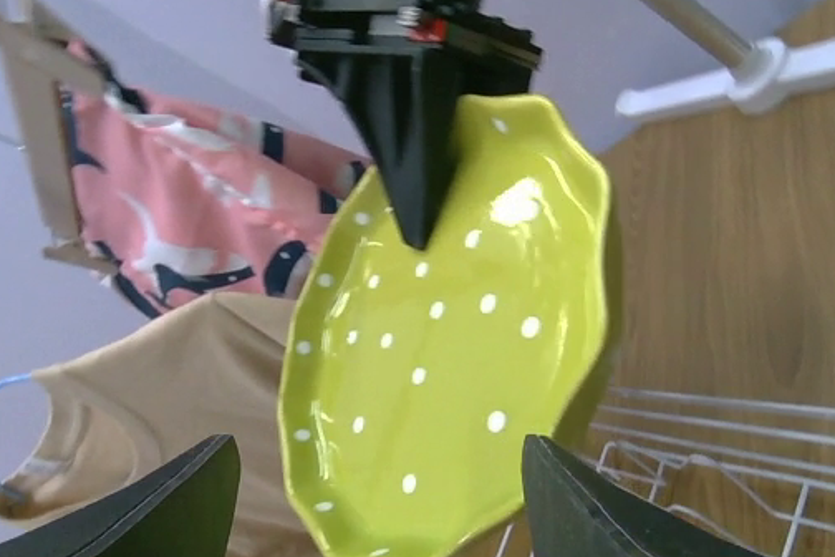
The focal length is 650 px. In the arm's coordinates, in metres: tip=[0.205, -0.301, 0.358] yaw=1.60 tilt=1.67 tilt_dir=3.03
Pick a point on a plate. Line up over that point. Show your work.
Plate: at (453, 327)
Where the gripper would land: right of the picture
Error right in the picture: about -0.024 m
Error up in the picture: about 0.109 m
Picture right, in the arm's axes = (cos(yaw), sin(yaw)) = (cos(1.60), sin(1.60)) = (-0.029, 1.000)
Picture up, in the arm's axes = (-sin(yaw), cos(yaw)) = (-1.000, -0.029)
Move = error right * picture right + error up * picture up = -0.024 * (-0.029, 1.000) + 0.109 * (-1.000, -0.029) = (-0.108, -0.027) m
New position = tip + move = (0.205, -0.301) + (-0.108, -0.027) = (0.097, -0.328) m
Length of the move = sqrt((-0.108)^2 + (-0.027)^2) = 0.111 m
Lined up to begin with (within 0.02 m)? 0.111 >= 0.02, so no
